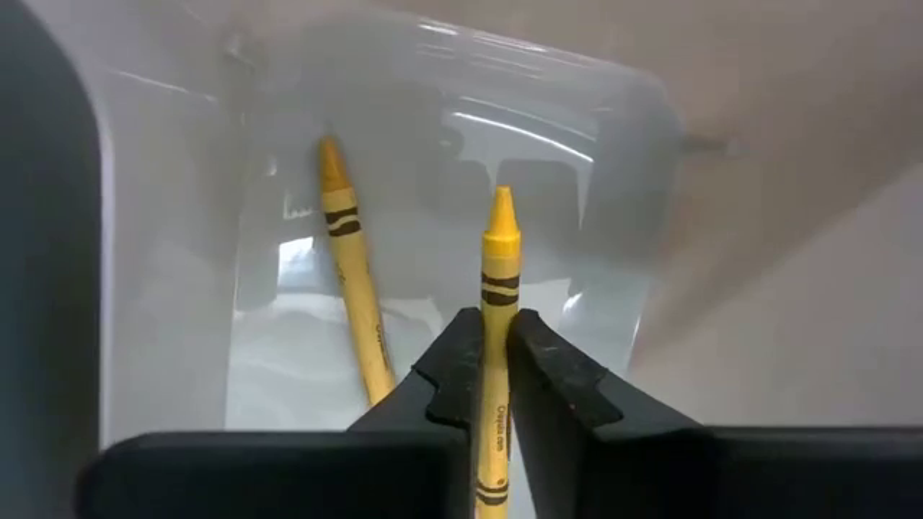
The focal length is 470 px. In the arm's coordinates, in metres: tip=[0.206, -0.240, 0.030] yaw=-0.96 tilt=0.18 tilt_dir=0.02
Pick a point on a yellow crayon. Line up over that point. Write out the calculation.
Yellow crayon: pixel (495, 325)
Going straight down, the gripper lands at: (486, 300)
Offset right in the picture: about -0.003 m
Offset up in the picture: about 0.007 m (measured in the arm's xy plane; from this camera angle, the point appears below the landing spot)
Picture right, in the arm's axes = (cos(yaw), sin(yaw)) = (cos(-0.96), sin(-0.96)) = (0.574, -0.819)
Picture up, in the arm's axes = (-sin(yaw), cos(yaw)) = (0.819, 0.574)
Move = offset right * picture right + offset up * picture up = -0.003 * (0.574, -0.819) + 0.007 * (0.819, 0.574) = (0.004, 0.006) m
Target = tip + move = (0.206, -0.240) + (0.004, 0.006) = (0.210, -0.234) m
Length of the move = sqrt(0.004^2 + 0.006^2) = 0.007 m
Lined up to begin with (within 0.02 m)? 0.007 < 0.02, so yes
